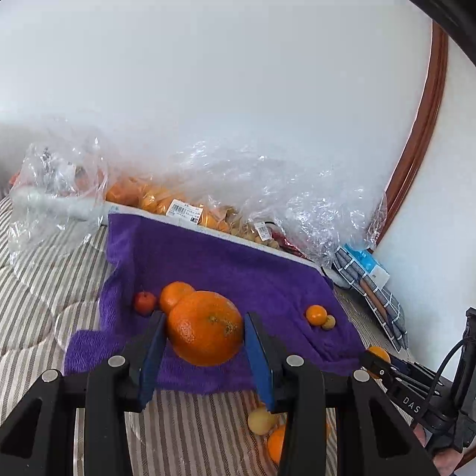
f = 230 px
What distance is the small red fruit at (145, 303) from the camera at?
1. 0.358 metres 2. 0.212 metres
2. 0.212 metres

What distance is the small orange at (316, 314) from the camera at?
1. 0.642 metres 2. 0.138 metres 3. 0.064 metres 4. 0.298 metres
4. 0.298 metres

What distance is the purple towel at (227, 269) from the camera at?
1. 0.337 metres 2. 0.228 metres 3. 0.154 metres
1. 0.337 metres

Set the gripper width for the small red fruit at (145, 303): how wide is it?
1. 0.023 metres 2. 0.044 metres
1. 0.023 metres

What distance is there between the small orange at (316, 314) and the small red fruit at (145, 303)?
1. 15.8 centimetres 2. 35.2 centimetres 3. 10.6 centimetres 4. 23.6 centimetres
4. 23.6 centimetres

